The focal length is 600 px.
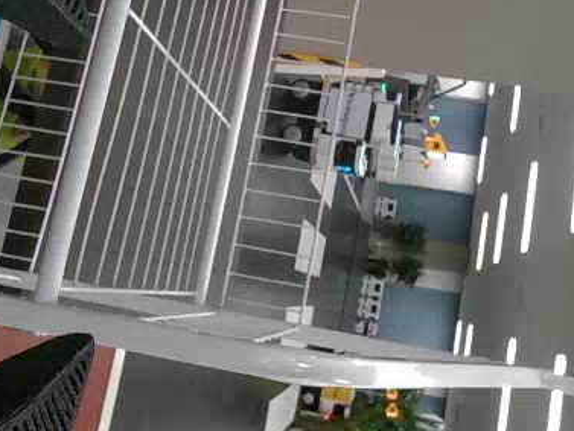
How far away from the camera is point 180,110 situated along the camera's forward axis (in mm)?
476

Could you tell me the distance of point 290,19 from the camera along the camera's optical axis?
6.975ft

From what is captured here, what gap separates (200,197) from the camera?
0.552 m

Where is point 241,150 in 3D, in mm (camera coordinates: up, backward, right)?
(66, -601, -45)

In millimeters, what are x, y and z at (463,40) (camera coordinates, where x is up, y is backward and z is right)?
(610, -2020, 613)

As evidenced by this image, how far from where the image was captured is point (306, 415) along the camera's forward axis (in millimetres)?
8255

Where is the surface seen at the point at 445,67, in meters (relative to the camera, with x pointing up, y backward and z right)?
(0.579, -2.285, 0.619)

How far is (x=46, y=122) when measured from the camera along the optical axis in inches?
25.03

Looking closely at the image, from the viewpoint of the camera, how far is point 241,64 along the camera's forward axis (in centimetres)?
59.8

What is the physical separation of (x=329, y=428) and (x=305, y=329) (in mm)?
8074

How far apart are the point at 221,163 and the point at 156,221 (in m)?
0.128

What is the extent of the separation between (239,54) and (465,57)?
1.765 m

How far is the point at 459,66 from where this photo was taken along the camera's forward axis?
225.7cm

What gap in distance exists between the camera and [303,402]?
27.388 feet

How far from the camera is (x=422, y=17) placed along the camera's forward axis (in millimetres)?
1914
